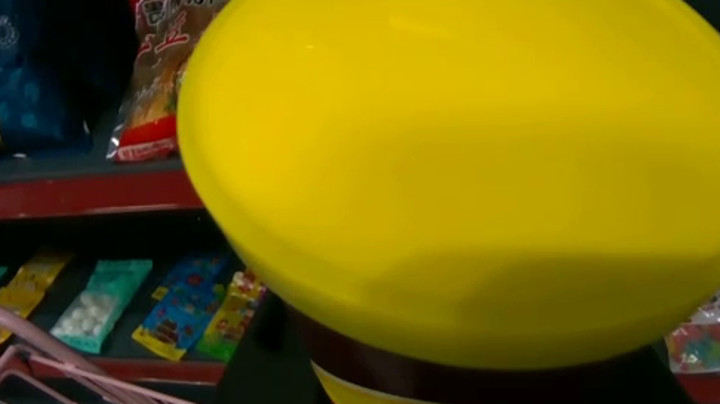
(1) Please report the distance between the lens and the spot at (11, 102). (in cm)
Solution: Close to 62.1 cm.
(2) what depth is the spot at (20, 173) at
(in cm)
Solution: About 59.7 cm from the camera.
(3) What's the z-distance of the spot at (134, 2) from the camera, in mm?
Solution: About 587 mm from the camera.
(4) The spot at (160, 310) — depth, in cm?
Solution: It's 89.0 cm away.
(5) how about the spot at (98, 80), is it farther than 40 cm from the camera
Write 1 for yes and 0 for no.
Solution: 1
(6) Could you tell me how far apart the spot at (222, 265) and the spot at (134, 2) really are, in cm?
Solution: About 50.6 cm, straight-line.
